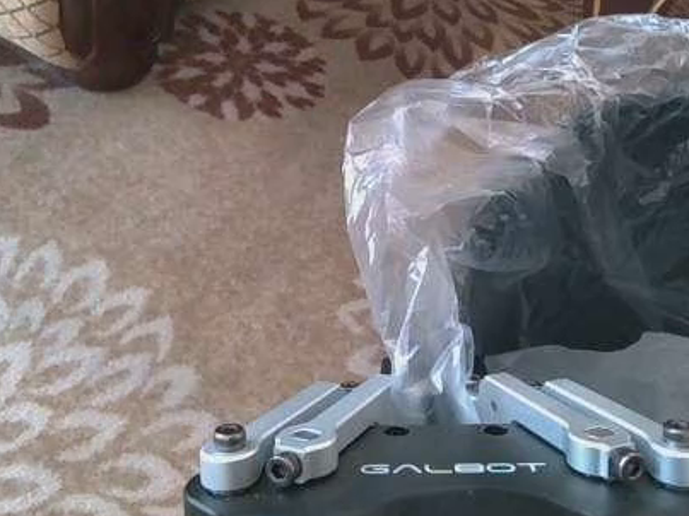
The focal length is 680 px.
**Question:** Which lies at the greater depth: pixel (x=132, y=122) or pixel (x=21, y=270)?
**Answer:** pixel (x=132, y=122)

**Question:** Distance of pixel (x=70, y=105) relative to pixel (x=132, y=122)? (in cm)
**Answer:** 6.9

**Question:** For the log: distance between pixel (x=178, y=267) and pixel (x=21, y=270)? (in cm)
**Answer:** 13.6

